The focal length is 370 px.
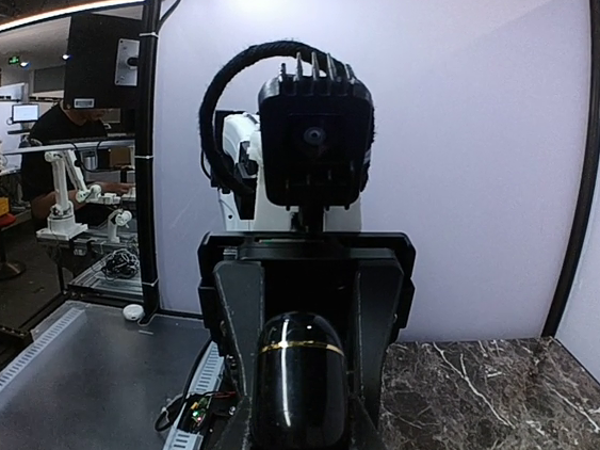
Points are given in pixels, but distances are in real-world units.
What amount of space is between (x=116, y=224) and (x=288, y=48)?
1.190 meters

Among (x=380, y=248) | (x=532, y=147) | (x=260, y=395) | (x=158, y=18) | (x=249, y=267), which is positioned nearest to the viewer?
(x=260, y=395)

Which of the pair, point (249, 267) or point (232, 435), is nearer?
point (232, 435)

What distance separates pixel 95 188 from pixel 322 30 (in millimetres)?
906

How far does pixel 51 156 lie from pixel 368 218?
103.0cm

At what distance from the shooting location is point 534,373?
61.9cm

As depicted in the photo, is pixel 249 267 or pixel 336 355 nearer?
pixel 336 355

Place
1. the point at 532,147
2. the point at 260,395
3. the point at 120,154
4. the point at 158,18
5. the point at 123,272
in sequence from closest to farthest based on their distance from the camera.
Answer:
the point at 260,395 < the point at 158,18 < the point at 532,147 < the point at 120,154 < the point at 123,272

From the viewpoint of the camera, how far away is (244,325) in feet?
0.420

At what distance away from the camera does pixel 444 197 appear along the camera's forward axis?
727 millimetres

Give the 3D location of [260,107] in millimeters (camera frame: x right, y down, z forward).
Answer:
(-12, -36, 109)

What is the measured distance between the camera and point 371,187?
28.51 inches

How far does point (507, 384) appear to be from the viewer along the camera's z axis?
1.954 ft

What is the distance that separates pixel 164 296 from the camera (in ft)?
2.627

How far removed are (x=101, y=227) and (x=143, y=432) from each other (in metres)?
0.940

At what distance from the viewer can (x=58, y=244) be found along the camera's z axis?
3.671 ft

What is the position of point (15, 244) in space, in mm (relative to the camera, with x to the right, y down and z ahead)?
(-2916, 201, 2957)

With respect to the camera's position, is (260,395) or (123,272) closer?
(260,395)

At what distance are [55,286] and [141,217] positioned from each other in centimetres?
221.9

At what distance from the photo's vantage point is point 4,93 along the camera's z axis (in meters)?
2.836

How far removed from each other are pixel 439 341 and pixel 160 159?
0.725 metres

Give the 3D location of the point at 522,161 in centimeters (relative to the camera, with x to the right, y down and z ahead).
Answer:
(49.5, -14.1, 70.1)

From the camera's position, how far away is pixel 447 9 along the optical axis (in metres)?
0.616
